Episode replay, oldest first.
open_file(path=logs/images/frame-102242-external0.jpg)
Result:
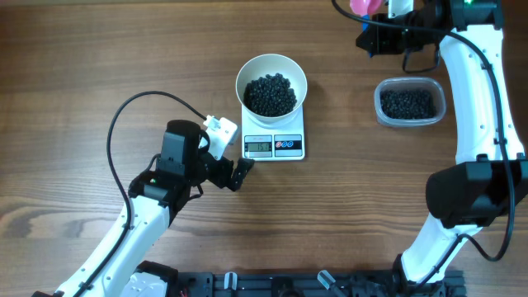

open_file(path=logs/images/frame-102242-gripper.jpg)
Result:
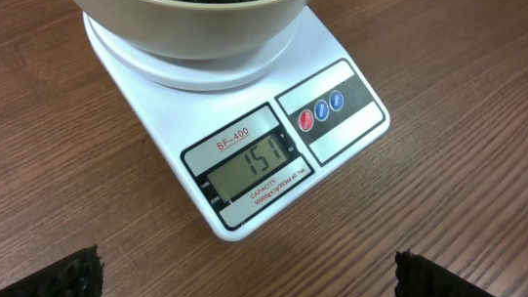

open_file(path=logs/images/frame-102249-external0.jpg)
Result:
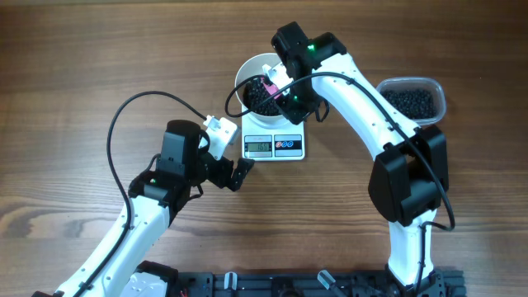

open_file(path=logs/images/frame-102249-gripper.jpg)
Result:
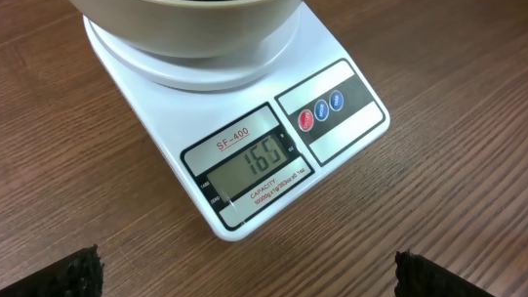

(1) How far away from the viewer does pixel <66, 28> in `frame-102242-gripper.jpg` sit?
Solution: Looks like 0.22 m.
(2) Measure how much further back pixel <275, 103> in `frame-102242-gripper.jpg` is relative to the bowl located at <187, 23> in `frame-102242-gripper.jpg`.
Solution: Estimated 0.08 m.
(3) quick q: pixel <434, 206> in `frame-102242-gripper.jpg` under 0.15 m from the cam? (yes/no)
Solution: no
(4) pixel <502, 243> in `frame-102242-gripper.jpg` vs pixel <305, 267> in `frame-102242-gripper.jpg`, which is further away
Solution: That would be pixel <502, 243> in `frame-102242-gripper.jpg`.
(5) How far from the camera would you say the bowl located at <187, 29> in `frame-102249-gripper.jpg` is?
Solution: It's roughly 0.14 m from the lens.
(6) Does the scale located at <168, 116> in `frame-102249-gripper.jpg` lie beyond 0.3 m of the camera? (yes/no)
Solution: no
